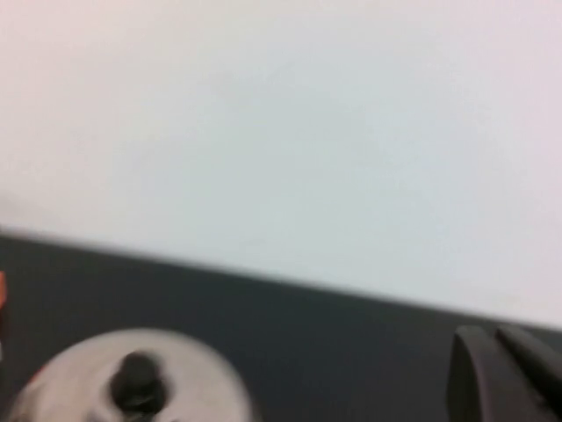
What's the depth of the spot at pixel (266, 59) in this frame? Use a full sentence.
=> The range from the camera to the spot at pixel (266, 59) is 22 inches.
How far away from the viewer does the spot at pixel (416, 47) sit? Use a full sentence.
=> The camera sees the spot at pixel (416, 47) at a depth of 22 inches.
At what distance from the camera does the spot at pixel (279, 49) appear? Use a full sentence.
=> The spot at pixel (279, 49) lies at roughly 22 inches from the camera.
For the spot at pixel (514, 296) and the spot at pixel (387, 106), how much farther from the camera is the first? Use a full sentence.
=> The distance from the camera to the spot at pixel (514, 296) exceeds that to the spot at pixel (387, 106) by 4 inches.
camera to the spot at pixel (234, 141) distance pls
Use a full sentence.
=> The camera is separated from the spot at pixel (234, 141) by 24 inches.
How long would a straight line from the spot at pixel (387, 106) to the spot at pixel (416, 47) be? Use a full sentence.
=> Measured in 3D, the distance from the spot at pixel (387, 106) to the spot at pixel (416, 47) is 3 inches.
